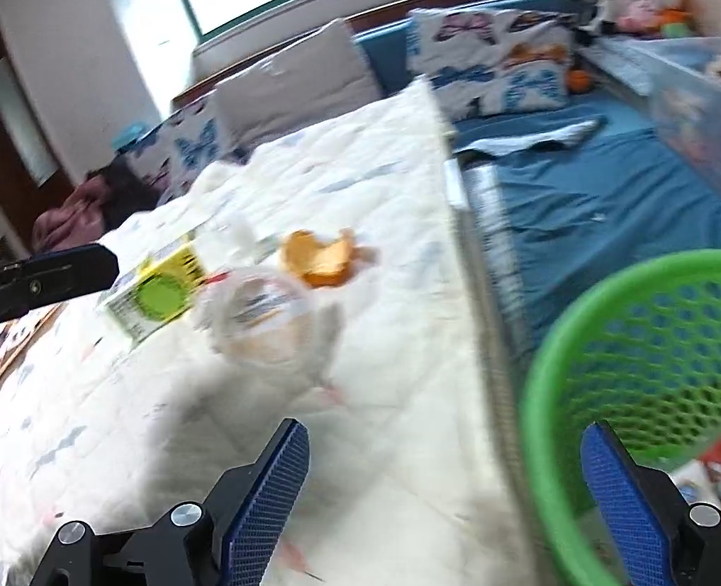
Prompt: Camera-to-pixel (113, 169) range in m?
Response: It's 1.82 meters away.

Prompt: Pixel (191, 452) vs pixel (611, 231): is the first one farther from the camera?
Response: No

Prompt: From pixel (256, 106), how far is pixel (494, 72) in m?
Response: Straight line: 0.90 meters.

Prompt: Of pixel (494, 72) and pixel (398, 491), is the latter farther from the camera?
Response: No

Prompt: I'm wondering how far pixel (113, 169) is from pixel (113, 91). Give it in m.
Response: Close to 0.42 meters.

Prompt: How far from pixel (611, 231) is pixel (398, 491) in m?
Response: Roughly 0.70 meters in a straight line.

Prompt: Pixel (256, 106) is how far from the camera in m?
Response: About 1.59 meters.

Prompt: What's the distance from my viewpoint to pixel (113, 91) in m?
Response: It's about 1.79 meters away.

